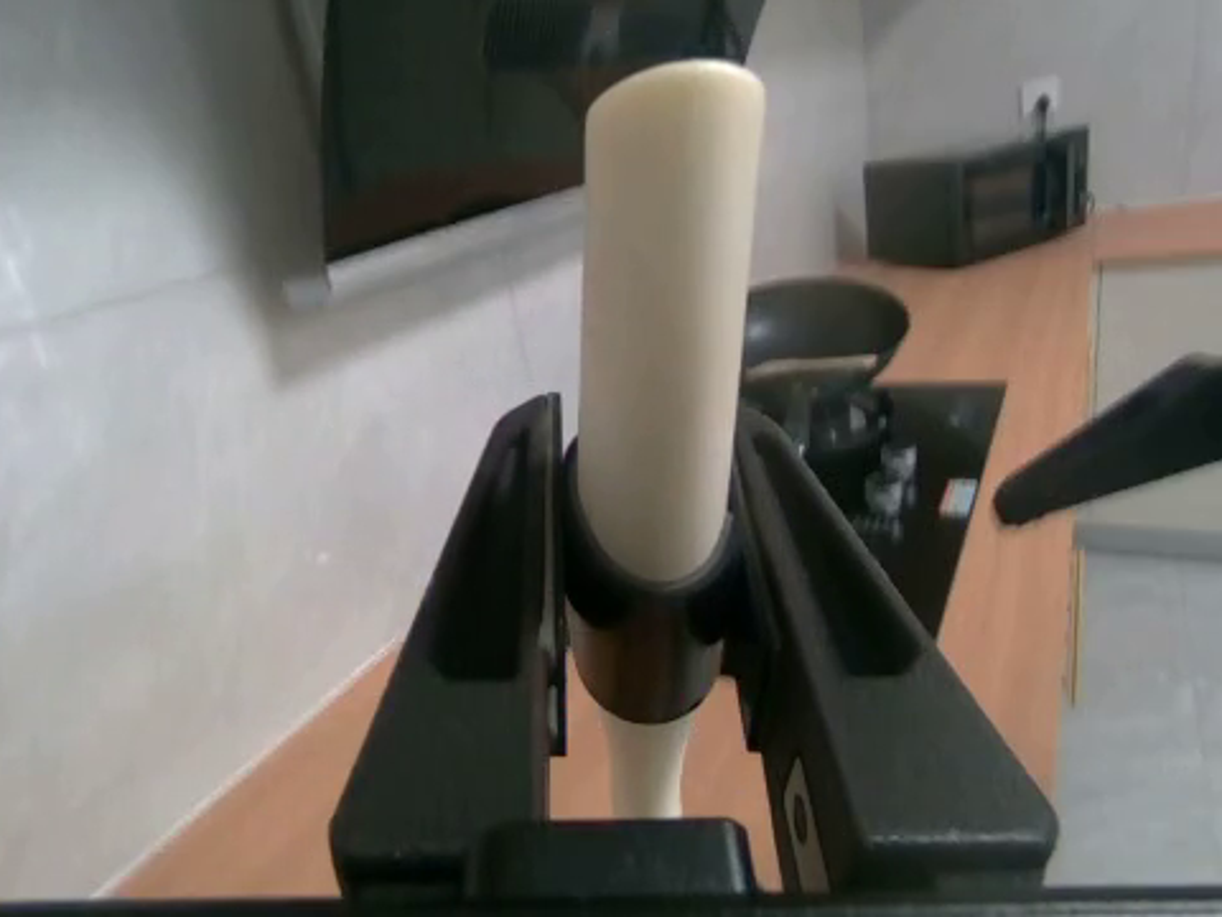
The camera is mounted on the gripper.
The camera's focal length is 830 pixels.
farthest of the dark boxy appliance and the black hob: the dark boxy appliance
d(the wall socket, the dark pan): 3.1 ft
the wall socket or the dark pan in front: the dark pan
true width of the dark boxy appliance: 0.6 ft
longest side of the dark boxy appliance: 1.3 ft
